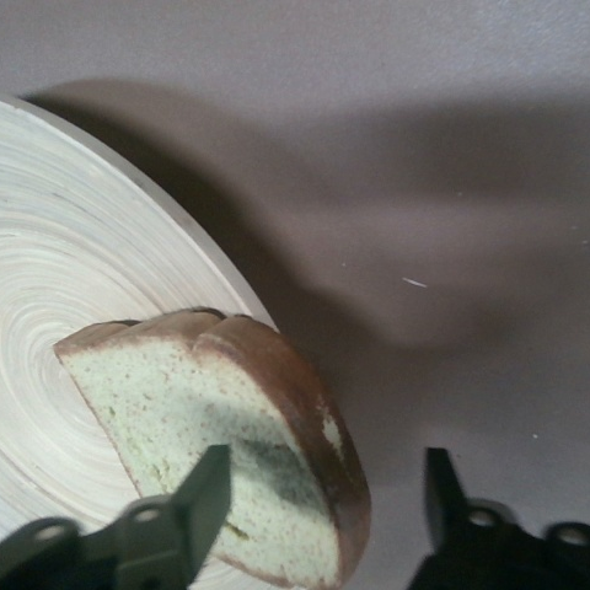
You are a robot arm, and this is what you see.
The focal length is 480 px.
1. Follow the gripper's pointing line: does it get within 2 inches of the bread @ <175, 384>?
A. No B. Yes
A. No
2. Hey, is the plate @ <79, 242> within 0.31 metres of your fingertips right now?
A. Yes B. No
A. Yes
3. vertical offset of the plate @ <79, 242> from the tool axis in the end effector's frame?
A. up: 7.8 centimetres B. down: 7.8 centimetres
A. up: 7.8 centimetres
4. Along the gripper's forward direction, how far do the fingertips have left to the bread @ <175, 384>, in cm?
0.7 centimetres.
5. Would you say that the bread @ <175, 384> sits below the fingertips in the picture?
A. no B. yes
A. no
